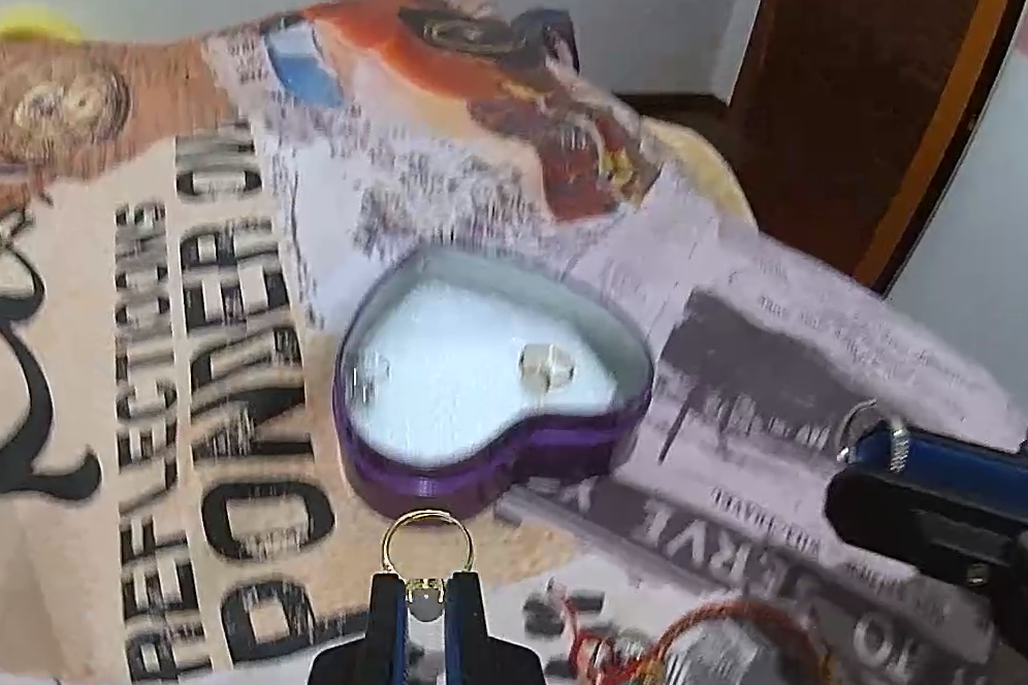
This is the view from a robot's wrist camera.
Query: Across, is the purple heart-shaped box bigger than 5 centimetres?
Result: Yes
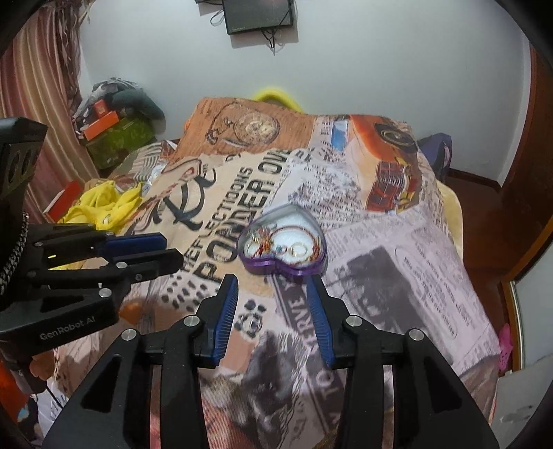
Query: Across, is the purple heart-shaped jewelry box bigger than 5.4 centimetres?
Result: Yes
